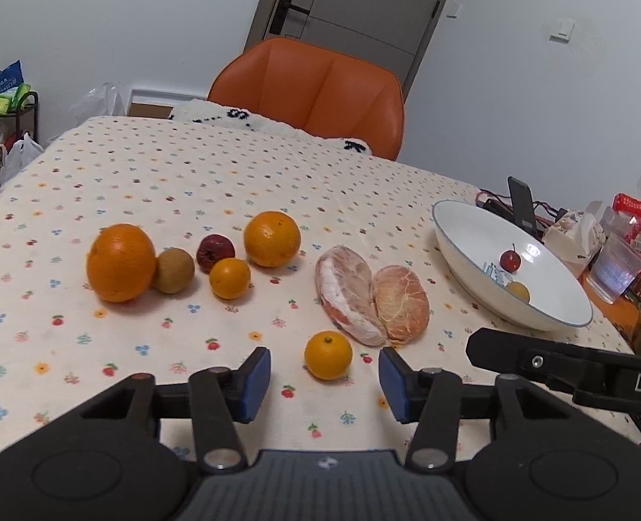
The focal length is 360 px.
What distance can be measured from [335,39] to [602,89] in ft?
3.971

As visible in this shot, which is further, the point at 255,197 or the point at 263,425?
the point at 255,197

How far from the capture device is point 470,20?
126.5 centimetres

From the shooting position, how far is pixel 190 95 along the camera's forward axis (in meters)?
1.459

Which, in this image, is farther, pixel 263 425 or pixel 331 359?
pixel 331 359

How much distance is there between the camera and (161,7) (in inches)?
45.62

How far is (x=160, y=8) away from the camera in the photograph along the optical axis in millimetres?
1160

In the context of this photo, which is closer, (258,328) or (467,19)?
(258,328)

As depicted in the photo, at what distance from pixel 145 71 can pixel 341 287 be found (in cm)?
164.8

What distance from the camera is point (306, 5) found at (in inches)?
52.48

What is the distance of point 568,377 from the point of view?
0.108m

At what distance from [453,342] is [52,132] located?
1.937m

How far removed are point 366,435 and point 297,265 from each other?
13.5cm

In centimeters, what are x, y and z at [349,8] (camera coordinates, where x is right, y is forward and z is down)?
(13.1, 138.2, -121.4)

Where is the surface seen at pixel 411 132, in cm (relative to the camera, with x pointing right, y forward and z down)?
(46.3, 169.1, -66.1)

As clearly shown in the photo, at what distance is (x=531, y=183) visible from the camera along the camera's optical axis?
1.040m

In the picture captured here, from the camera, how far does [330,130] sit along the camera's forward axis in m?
0.824

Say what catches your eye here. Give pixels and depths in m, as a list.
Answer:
- bench (187, 181): 0.313 m
- small mandarin (329, 354): 0.172 m
